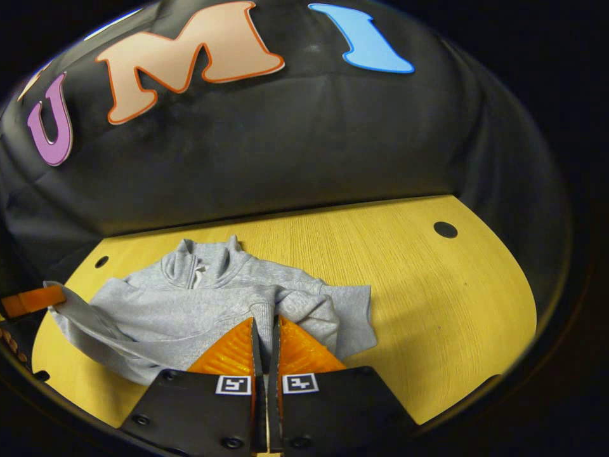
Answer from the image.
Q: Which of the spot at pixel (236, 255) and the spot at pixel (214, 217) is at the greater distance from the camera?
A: The spot at pixel (214, 217)
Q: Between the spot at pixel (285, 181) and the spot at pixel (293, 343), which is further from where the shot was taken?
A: The spot at pixel (285, 181)
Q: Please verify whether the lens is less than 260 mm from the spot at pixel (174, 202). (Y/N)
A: N
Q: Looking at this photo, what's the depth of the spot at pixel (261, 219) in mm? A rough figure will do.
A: About 415 mm
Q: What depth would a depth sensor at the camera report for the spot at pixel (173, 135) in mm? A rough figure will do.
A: About 291 mm
